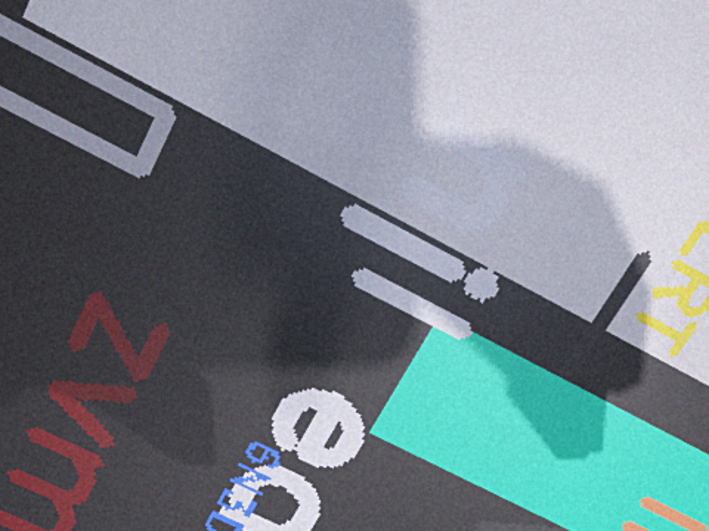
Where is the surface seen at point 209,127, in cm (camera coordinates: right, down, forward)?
(-2.5, -2.4, 12.9)

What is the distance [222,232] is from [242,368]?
27mm

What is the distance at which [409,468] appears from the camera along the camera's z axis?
0.146 meters

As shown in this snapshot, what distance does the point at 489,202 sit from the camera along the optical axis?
0.431ft

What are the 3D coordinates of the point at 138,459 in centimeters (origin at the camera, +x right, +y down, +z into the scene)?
(-4.3, 3.9, 14.7)

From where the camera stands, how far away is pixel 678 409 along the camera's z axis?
141mm

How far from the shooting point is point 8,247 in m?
0.136

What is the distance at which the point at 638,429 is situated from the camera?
0.468 feet

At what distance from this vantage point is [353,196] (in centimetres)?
13.2

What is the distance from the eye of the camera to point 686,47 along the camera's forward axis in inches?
4.85

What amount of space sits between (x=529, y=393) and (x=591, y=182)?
0.042 metres

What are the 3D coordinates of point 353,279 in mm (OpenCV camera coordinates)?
(0, 3, 136)

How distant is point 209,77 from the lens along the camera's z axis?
0.127 metres

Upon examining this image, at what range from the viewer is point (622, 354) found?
0.138m
